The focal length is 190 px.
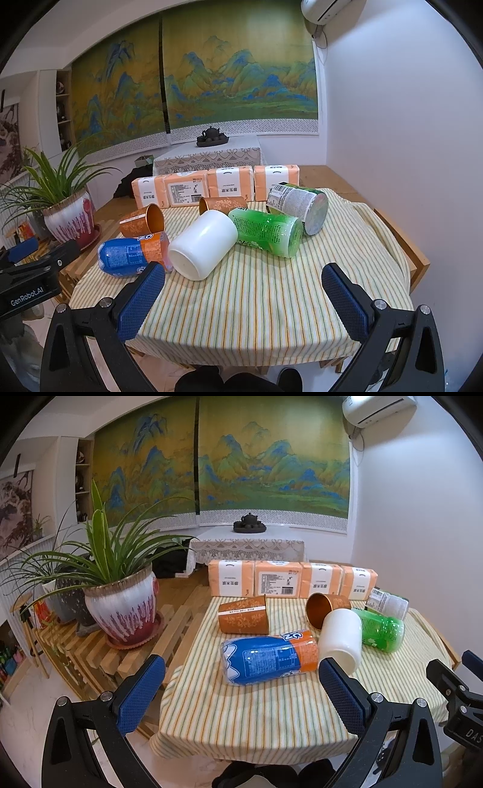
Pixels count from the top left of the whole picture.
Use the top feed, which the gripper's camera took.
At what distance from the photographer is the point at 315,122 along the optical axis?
159.7 centimetres

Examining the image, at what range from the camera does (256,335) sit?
0.18 metres

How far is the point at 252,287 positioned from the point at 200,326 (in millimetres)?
92

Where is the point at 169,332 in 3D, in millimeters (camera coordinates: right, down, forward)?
(-92, 155, 182)

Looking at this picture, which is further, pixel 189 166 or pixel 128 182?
pixel 128 182

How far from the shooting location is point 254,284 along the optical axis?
250 mm

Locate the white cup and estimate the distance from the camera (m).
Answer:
(203, 244), 0.242 m

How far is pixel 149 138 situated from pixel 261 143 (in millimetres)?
1159

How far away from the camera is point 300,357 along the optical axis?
17.4cm

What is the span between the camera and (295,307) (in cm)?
20.8

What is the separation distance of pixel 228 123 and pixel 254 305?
171.7cm

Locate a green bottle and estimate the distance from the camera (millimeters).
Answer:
(267, 231), 274 millimeters

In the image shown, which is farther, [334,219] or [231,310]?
[334,219]

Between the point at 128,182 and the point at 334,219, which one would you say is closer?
the point at 334,219

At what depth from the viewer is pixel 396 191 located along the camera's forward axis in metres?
0.75

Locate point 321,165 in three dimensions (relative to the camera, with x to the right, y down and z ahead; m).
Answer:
(0.808, -0.442, 1.766)

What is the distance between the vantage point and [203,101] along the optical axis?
1.53 meters

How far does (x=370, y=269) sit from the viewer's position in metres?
0.24

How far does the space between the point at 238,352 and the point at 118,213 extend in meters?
1.37
